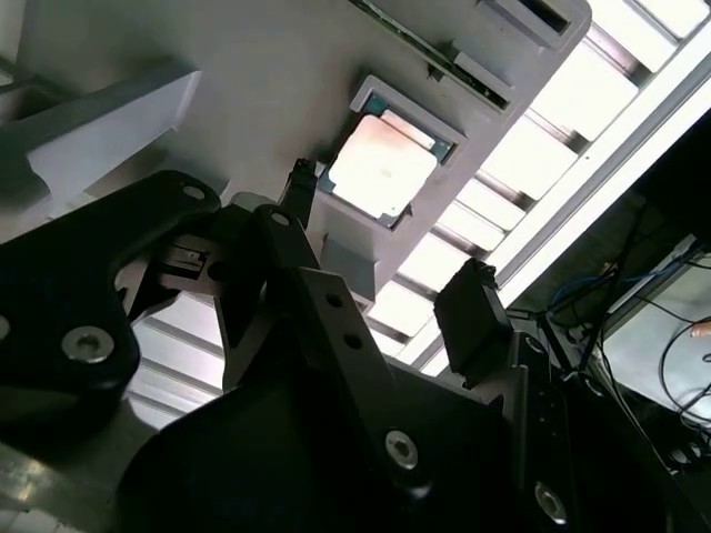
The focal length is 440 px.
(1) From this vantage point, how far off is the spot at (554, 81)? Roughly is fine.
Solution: 8 inches
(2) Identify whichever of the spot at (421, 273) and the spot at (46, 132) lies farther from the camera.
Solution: the spot at (421, 273)
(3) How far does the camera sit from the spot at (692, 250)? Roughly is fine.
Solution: 37 inches
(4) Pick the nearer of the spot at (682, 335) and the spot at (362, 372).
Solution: the spot at (362, 372)
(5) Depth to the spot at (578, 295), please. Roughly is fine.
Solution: 47 inches
